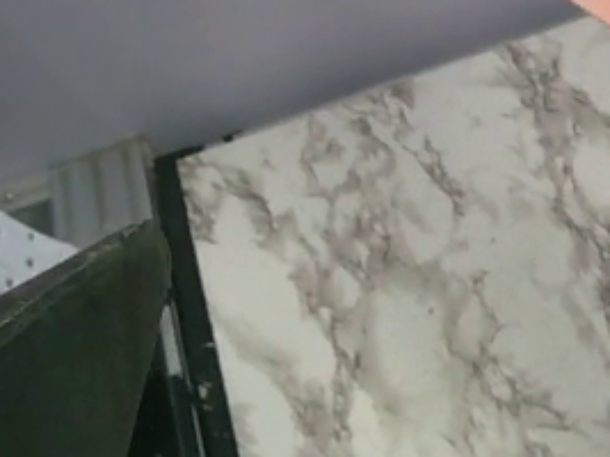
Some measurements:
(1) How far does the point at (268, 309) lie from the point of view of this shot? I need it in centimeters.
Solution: 75.7
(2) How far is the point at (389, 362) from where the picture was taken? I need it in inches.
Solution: 27.4
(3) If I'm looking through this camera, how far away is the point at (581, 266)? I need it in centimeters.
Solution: 69.9
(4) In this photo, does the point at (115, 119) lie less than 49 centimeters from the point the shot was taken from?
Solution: no
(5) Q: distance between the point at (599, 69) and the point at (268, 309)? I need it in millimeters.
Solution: 384
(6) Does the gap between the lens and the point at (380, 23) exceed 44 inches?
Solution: no
